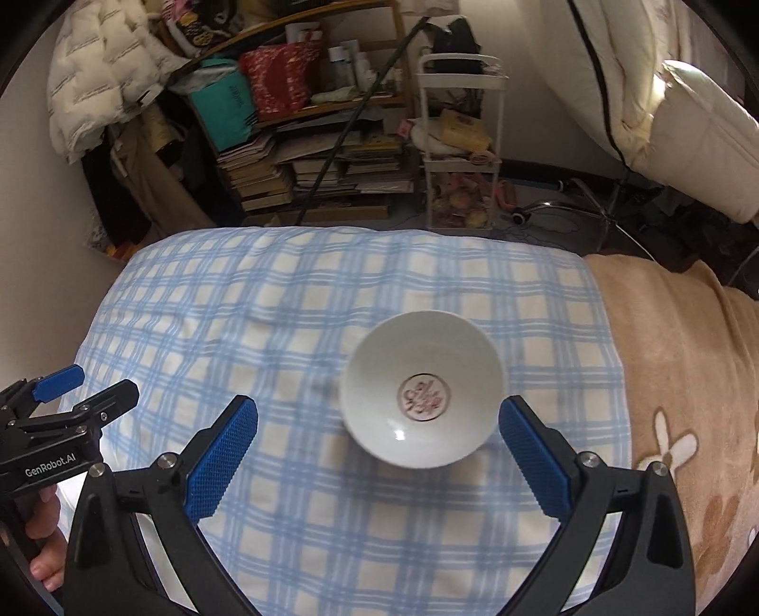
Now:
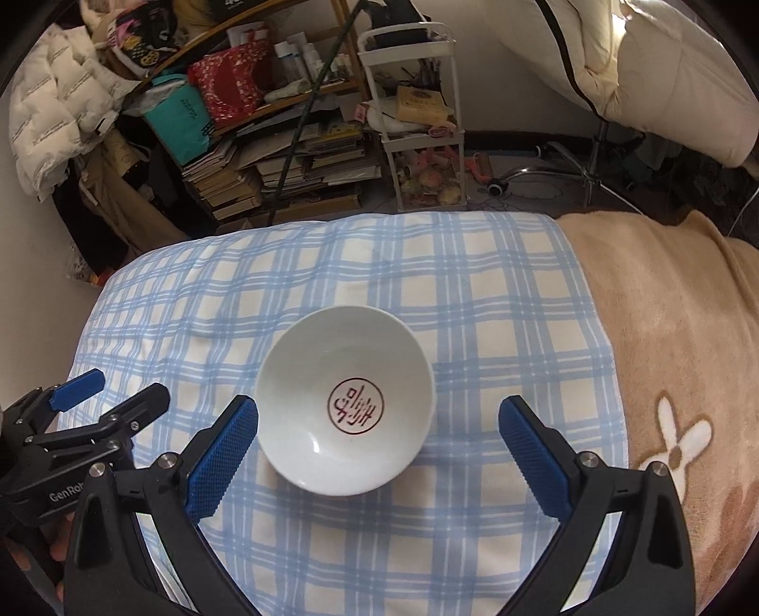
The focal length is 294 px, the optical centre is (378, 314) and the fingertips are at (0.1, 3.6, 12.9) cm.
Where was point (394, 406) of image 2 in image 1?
[457, 400]
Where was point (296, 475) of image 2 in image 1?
[381, 452]
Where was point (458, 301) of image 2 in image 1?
[508, 318]
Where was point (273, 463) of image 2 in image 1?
[358, 440]
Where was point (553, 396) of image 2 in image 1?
[578, 400]
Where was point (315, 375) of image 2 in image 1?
[388, 368]
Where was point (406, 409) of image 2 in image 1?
[469, 404]
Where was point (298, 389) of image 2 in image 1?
[373, 380]
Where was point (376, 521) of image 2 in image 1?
[435, 498]
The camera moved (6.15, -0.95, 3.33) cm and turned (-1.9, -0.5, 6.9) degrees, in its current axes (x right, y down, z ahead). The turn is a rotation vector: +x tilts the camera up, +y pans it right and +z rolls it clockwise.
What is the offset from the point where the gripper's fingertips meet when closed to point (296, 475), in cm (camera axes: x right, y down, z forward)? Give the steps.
Match in image 1: (381, 452)
Lens distortion: too large to triangulate
Depth by eye ≈ 14.5 cm
Right of the camera ≈ -4.7 cm
Down from the camera ≈ 9.2 cm
From the fingertips = (right, down, depth) − fingertips = (-4.7, 9.2, 14.5) − (0.1, 3.6, 12.9) = (-4.8, 5.6, 1.6) cm
Would closing now pinch that exact spot? no
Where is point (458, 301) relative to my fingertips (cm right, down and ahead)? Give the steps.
Match in image 1: (508, 318)
Lens distortion: too large to triangulate
Depth by eye ≈ 22.4 cm
Right of the camera ≈ 6.3 cm
Down from the camera ≈ -1.0 cm
From the fingertips = (right, down, depth) − fingertips = (6.3, -1.0, 22.4) − (0.1, 3.6, 12.9) = (6.2, -4.6, 9.5) cm
Would closing now pinch that exact spot? no
